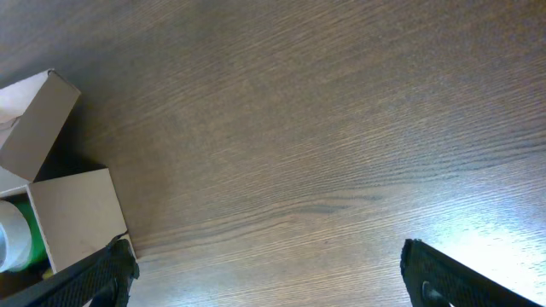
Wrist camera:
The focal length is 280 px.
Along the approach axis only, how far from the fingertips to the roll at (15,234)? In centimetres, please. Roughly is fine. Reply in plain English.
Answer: Moving straight along its axis, the tool tip reaches the level of the roll at (15,234) after 19 cm.
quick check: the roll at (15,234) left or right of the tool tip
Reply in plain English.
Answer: Compared with the jaws, the roll at (15,234) is off to the left.
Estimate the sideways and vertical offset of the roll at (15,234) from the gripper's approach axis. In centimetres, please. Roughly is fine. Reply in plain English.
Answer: The sideways and vertical offset from the gripper's axis to the roll at (15,234) is 31 cm left and 16 cm down.
